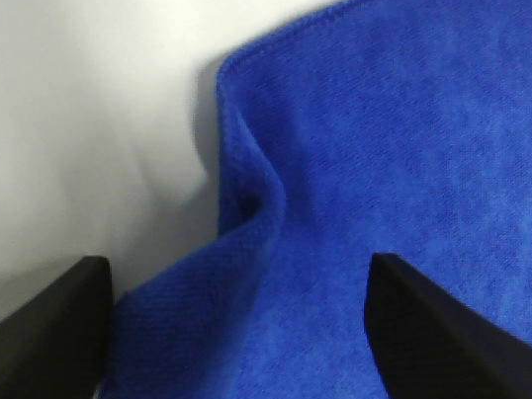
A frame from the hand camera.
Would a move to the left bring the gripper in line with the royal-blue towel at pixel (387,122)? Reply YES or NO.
NO

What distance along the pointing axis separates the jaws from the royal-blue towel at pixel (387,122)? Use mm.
44 mm

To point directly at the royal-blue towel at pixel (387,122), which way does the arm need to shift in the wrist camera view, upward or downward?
Up

